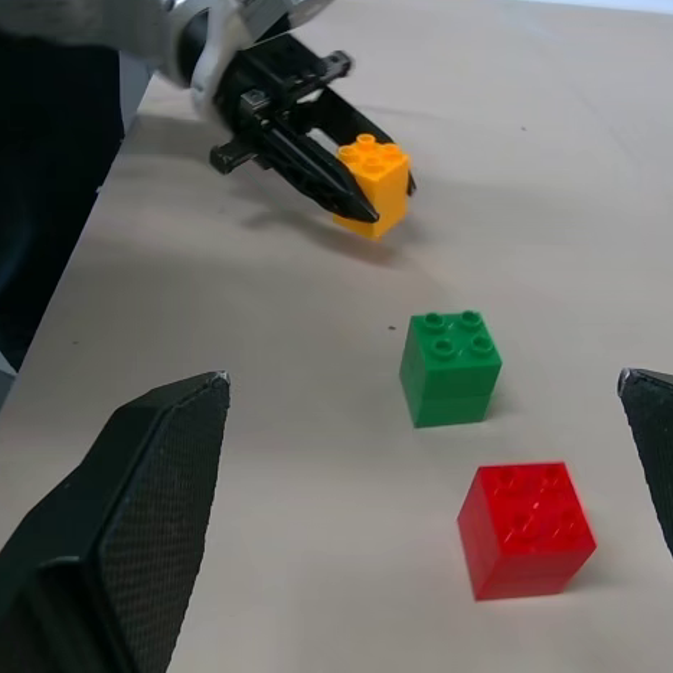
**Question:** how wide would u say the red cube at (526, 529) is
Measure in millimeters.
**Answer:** 43 mm

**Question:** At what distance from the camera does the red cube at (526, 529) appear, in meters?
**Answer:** 0.17 m

